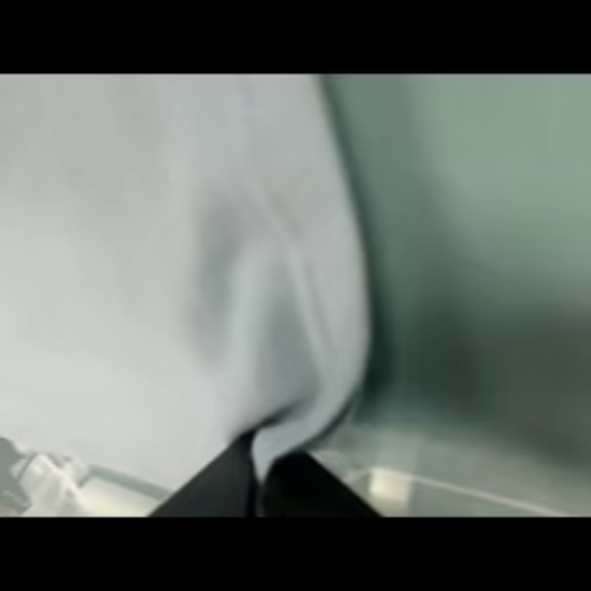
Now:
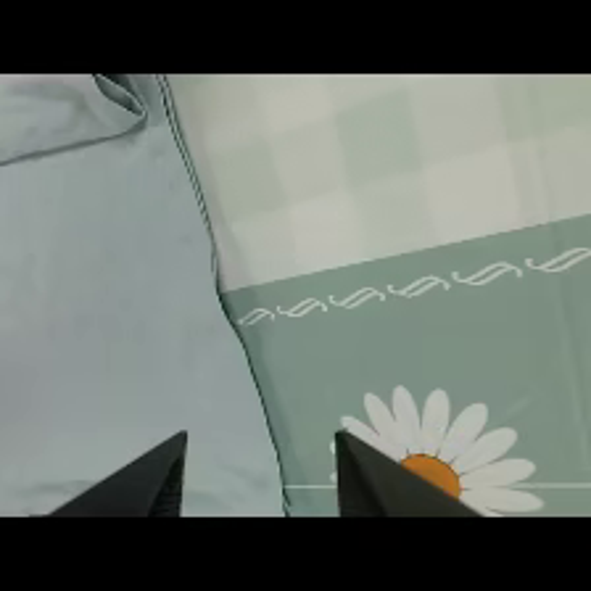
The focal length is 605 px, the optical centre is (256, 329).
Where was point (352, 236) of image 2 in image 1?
out of view
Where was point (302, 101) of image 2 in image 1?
out of view
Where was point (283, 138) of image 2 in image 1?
out of view
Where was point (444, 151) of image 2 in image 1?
out of view
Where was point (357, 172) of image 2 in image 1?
out of view
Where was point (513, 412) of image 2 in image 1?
out of view
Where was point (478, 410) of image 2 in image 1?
out of view
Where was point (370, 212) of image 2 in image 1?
out of view
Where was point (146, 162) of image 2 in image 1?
out of view
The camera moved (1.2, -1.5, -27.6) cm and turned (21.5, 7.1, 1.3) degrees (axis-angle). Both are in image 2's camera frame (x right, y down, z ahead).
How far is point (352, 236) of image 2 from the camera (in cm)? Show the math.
Same point in image 1: out of view, so can't triangulate
Depth ≈ 33.1 cm
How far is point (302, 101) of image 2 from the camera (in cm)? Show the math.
Same point in image 1: out of view, so can't triangulate
Depth ≈ 32.2 cm
